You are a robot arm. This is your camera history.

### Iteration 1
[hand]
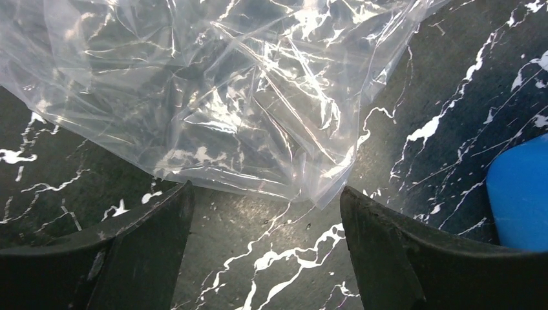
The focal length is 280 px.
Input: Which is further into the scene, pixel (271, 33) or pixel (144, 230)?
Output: pixel (271, 33)
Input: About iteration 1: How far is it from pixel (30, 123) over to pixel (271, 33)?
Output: approximately 0.173 metres
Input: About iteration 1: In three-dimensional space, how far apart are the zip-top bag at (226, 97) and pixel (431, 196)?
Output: approximately 0.180 metres

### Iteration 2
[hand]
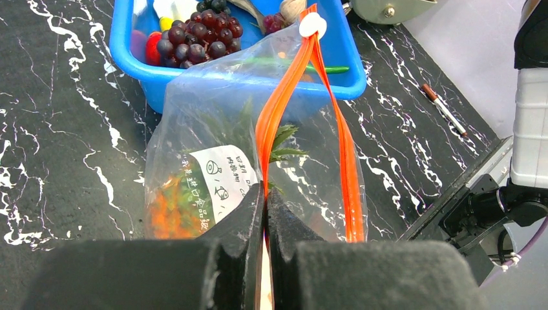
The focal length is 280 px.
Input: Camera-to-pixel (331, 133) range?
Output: approximately 0.486 metres
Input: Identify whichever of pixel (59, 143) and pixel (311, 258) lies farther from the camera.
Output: pixel (59, 143)
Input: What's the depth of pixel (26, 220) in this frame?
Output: approximately 0.296 metres

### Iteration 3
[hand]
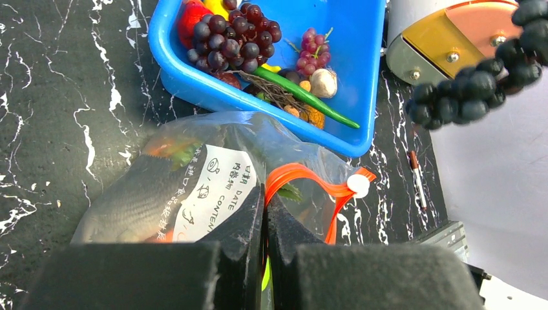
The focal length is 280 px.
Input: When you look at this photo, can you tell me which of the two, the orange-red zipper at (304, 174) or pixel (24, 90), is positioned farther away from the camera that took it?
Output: pixel (24, 90)
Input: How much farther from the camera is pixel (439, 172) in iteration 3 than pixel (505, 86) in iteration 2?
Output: 0.098 metres
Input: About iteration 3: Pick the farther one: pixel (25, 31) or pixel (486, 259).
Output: pixel (486, 259)

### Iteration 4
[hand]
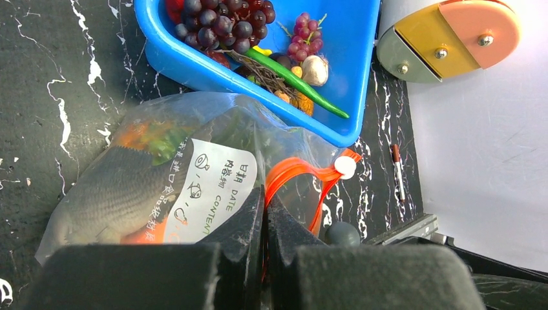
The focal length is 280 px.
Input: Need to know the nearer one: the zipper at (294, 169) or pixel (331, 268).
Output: pixel (331, 268)
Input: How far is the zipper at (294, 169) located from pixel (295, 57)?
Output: approximately 0.362 metres
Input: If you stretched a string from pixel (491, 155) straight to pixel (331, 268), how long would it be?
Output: approximately 0.809 metres
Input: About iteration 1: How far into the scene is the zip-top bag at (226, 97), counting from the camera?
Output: approximately 0.194 metres
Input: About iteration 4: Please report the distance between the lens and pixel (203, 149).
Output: approximately 0.164 metres
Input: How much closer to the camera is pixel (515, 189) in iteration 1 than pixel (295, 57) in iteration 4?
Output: 0.262 metres
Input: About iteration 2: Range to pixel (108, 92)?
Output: approximately 0.382 metres
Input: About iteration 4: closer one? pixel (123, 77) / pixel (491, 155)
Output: pixel (123, 77)
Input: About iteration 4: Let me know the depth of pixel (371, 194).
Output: approximately 0.614 metres
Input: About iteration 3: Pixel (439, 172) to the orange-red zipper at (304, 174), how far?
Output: approximately 0.725 metres
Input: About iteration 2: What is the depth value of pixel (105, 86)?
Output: approximately 0.384 metres
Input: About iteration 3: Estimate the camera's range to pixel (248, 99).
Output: approximately 0.293 metres
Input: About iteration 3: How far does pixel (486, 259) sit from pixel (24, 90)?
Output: approximately 0.977 metres
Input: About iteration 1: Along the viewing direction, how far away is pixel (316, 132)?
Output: approximately 0.206 metres
